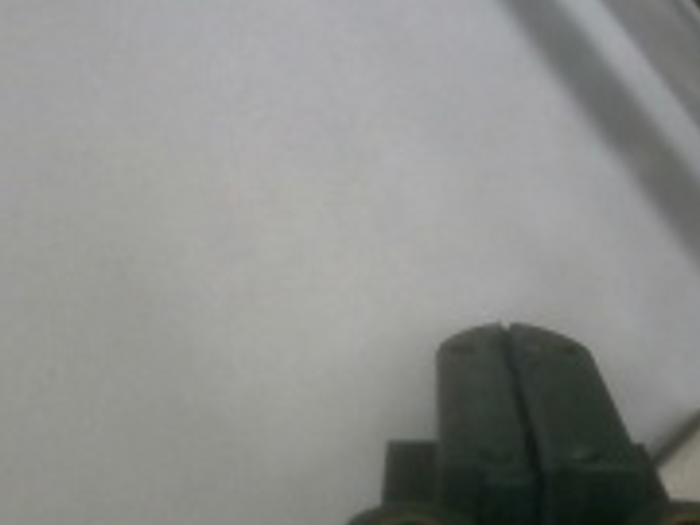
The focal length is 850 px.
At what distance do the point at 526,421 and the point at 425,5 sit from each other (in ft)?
0.249

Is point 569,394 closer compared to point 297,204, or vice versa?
point 569,394

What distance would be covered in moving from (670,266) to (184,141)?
7.1 cm

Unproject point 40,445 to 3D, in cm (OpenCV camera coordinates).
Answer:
(-4.0, 2.4, 11.3)

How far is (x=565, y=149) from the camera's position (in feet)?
0.399

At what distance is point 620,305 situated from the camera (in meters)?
0.113

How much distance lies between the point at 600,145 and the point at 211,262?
0.058 m

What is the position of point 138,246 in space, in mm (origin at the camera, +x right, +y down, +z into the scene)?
(-29, -2, 121)

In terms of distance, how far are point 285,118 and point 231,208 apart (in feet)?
0.052

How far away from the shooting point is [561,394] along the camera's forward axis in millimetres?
80

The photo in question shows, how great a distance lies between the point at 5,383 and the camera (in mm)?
116

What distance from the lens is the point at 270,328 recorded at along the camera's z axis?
0.116 m

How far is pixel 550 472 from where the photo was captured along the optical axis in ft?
0.229

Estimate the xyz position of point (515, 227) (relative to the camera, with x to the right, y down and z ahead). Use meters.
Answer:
(0.023, -0.005, 0.118)

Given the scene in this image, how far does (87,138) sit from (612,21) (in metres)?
0.079

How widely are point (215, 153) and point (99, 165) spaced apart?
0.054ft

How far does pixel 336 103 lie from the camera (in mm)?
127

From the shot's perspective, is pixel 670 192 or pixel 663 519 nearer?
pixel 663 519

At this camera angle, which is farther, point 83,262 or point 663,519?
point 83,262

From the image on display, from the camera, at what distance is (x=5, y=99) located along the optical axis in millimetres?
131

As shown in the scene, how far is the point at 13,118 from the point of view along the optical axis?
0.425 ft
